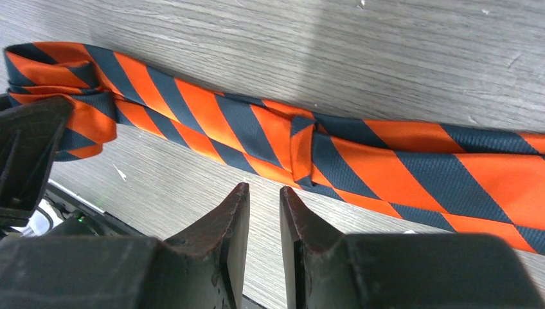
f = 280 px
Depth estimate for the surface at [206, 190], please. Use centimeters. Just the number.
24.1
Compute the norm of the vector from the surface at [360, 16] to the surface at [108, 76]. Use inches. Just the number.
6.9
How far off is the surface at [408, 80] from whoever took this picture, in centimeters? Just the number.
12.3
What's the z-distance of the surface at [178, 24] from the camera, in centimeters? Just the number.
16.4
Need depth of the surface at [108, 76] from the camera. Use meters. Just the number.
0.199
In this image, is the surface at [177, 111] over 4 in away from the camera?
Yes.
